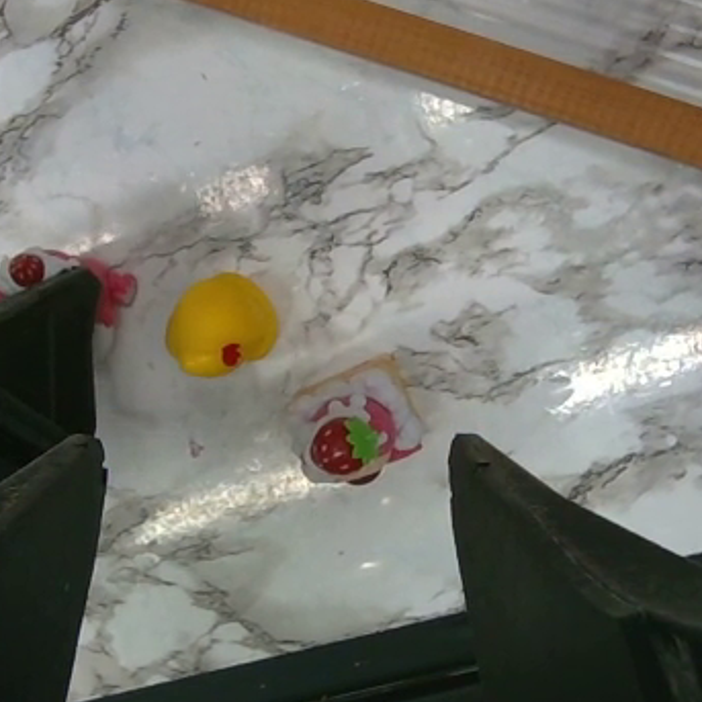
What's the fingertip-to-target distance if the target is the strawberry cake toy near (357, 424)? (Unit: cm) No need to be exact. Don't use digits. Fifteen centimetres.
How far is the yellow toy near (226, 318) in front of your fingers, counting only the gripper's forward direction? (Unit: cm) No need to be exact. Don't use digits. Thirteen centimetres.
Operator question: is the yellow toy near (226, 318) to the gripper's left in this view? Yes.
